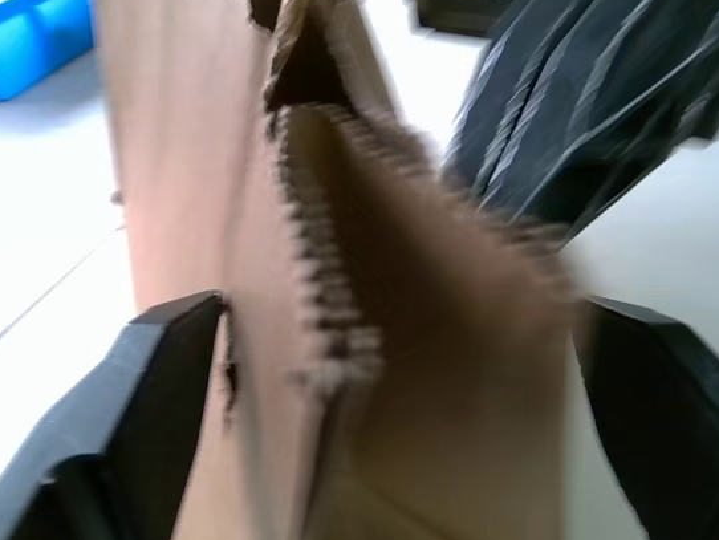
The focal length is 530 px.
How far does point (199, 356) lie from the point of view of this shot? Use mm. 87 mm.
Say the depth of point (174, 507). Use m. 0.07 m.
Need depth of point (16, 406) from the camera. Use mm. 187 mm.
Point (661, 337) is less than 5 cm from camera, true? No.
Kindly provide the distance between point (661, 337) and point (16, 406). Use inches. 8 in.
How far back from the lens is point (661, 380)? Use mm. 74 mm.
